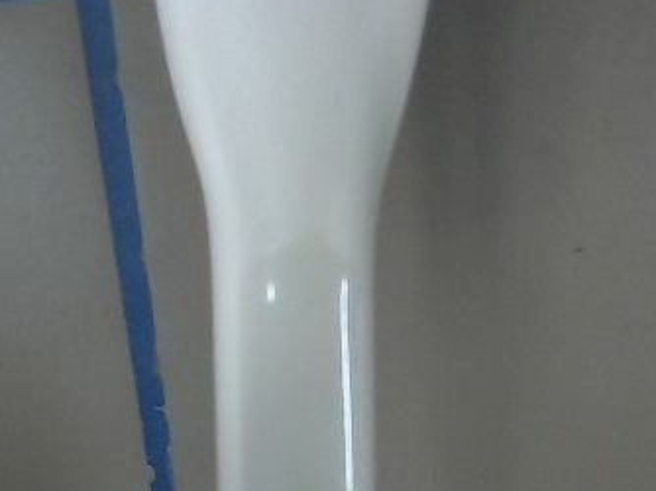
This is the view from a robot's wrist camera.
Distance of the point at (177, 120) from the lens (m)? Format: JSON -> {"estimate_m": 0.280}
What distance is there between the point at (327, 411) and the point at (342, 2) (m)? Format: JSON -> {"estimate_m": 0.051}
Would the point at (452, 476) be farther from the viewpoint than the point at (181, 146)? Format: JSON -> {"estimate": true}
